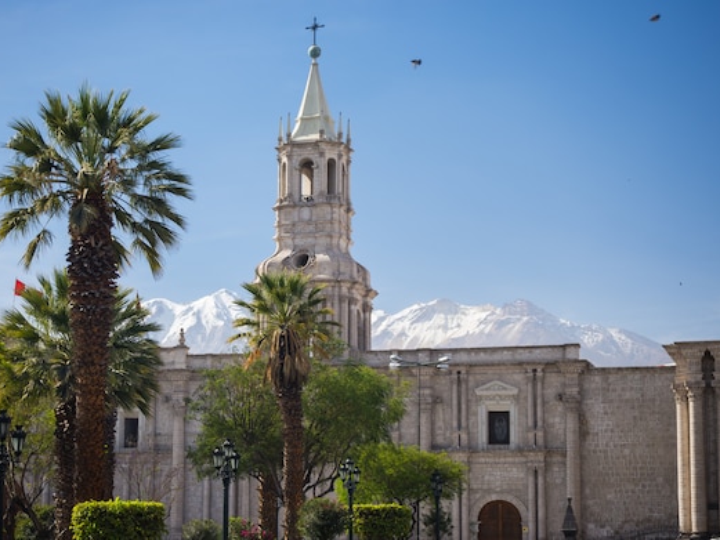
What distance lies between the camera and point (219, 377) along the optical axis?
4874 cm

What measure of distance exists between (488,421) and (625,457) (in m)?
5.77

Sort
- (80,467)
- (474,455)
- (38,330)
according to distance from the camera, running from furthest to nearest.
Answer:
(474,455) → (38,330) → (80,467)

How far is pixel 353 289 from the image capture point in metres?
60.2

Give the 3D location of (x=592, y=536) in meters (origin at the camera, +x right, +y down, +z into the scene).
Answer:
(9.38, 10.78, 55.60)

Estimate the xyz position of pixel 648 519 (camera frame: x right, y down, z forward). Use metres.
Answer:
(11.58, 10.03, 55.18)

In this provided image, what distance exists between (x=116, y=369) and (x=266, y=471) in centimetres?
1120

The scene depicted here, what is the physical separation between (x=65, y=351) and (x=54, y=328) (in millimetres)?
1167

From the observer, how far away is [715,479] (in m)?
48.5

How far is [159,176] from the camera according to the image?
30.1 meters

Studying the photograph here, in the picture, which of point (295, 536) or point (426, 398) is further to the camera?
point (426, 398)

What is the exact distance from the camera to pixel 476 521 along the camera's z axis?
56.7m

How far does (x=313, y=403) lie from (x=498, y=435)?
12483mm

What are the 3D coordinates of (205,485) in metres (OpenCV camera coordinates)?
(-6.75, 9.41, 59.92)

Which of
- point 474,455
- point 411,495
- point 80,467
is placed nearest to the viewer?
point 80,467

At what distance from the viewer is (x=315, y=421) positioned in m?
47.2

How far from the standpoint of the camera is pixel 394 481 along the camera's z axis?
1890 inches

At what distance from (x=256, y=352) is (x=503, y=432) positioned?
19.0 metres

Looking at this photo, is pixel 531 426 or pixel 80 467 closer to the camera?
pixel 80 467

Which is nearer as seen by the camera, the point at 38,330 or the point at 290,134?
the point at 38,330

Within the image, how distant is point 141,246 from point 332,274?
98.1 ft

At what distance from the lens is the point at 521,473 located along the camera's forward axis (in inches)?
2225

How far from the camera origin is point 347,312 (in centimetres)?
5987
